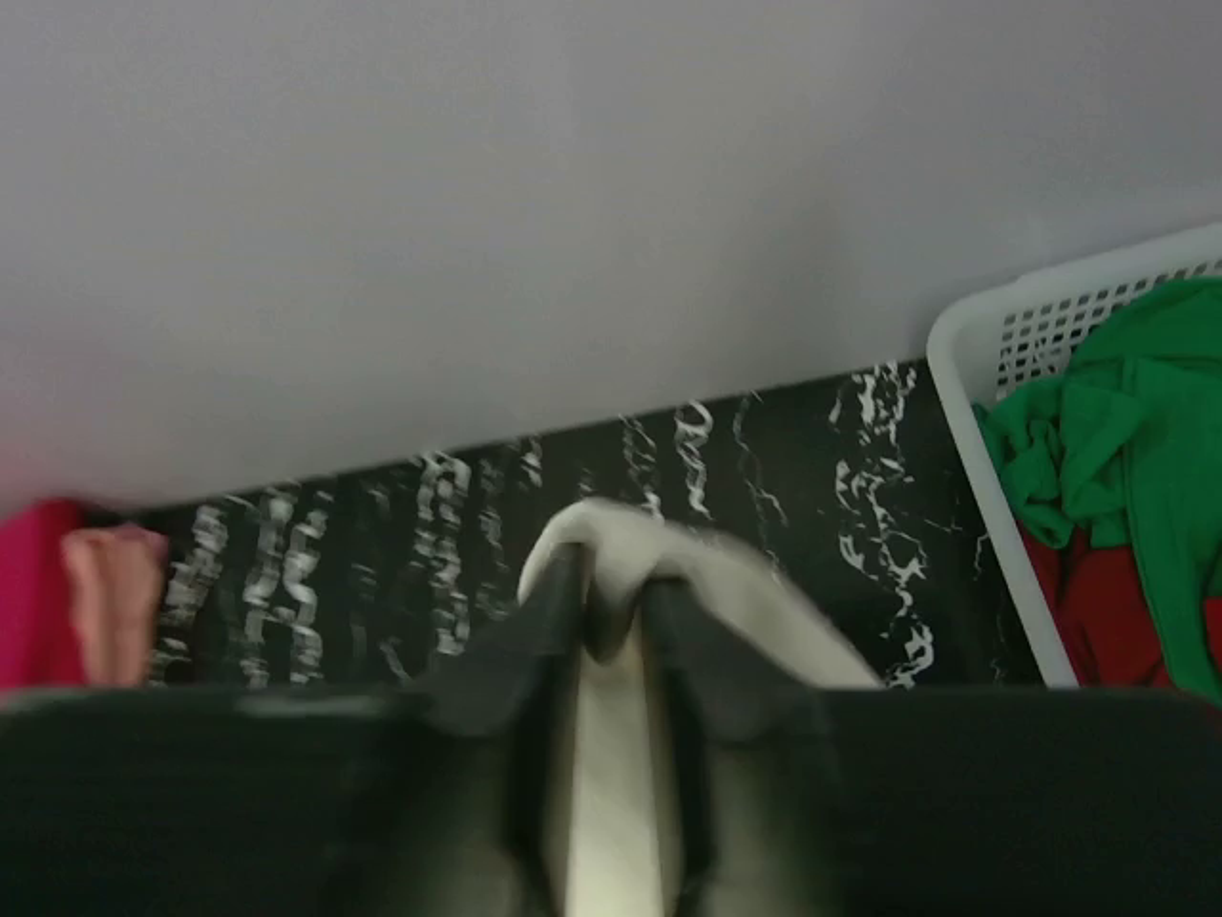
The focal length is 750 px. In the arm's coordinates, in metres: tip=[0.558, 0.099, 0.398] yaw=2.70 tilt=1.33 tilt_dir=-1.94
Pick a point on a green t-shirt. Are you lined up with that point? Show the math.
Green t-shirt: pixel (1127, 430)
Where the gripper would land if lowered straight down: (792, 742)
Offset right in the image ≈ 0.198 m
Offset up in the image ≈ 0.136 m
Image right, in the arm's axes = (cos(yaw), sin(yaw)) = (cos(2.70), sin(2.70)) = (-0.904, 0.427)
Image up, in the arm's axes = (-sin(yaw), cos(yaw)) = (-0.427, -0.904)
Move = offset right × image right + offset up × image up = 0.198 × (-0.904, 0.427) + 0.136 × (-0.427, -0.904) = (-0.237, -0.038) m
New position = tip + move = (0.558, 0.099) + (-0.237, -0.038) = (0.321, 0.061) m
Distance to move = √((-0.237)² + (-0.038)²) = 0.240 m
Lined up (within 0.02 m)? 0.240 ≥ 0.02, so no
